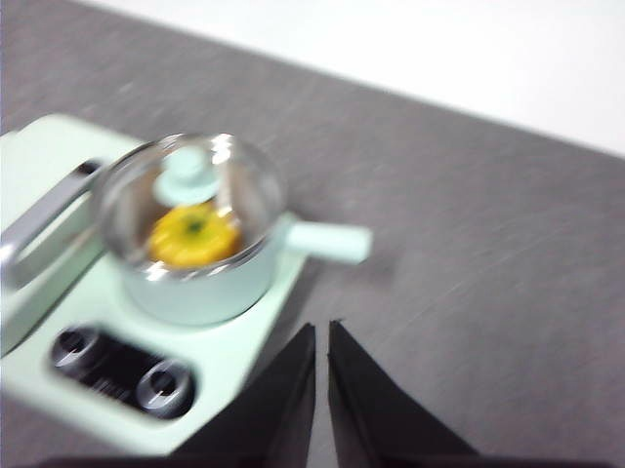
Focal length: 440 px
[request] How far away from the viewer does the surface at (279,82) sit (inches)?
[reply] Approximately 29.5 inches
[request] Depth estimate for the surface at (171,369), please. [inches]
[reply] Approximately 14.0 inches
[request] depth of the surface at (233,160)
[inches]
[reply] Approximately 16.3 inches
